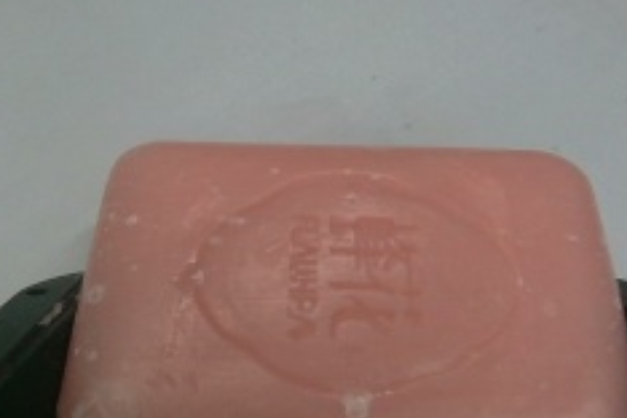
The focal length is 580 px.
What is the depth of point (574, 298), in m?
0.076
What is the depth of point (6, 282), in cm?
11.3
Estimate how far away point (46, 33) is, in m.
0.142
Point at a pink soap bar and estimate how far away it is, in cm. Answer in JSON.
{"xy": [349, 341], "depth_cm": 7.2}
